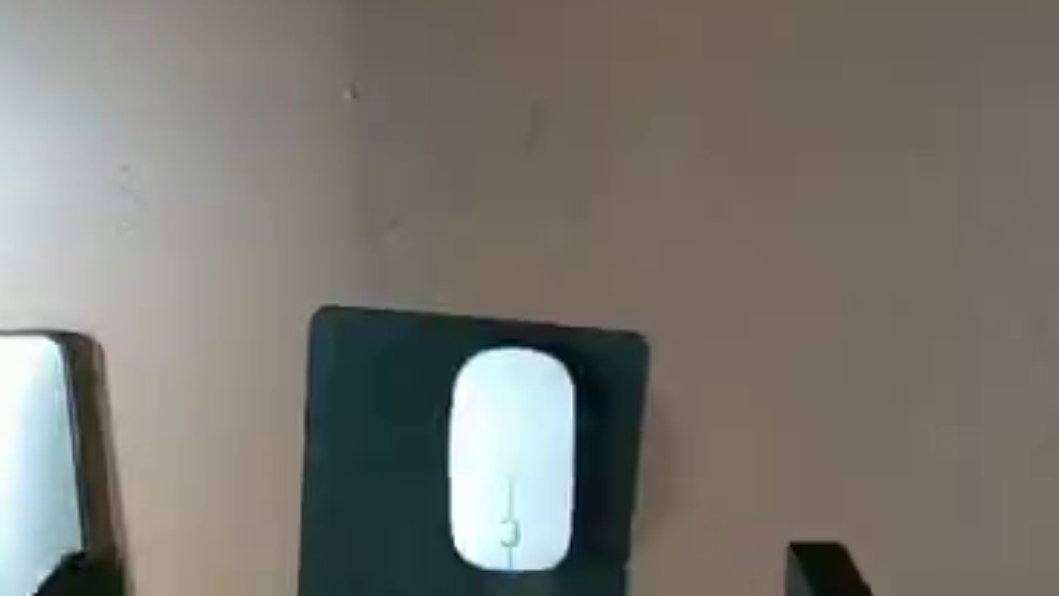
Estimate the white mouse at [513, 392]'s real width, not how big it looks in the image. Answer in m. 0.059 meters
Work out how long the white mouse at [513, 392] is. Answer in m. 0.110 meters
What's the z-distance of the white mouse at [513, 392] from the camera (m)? 0.522 meters
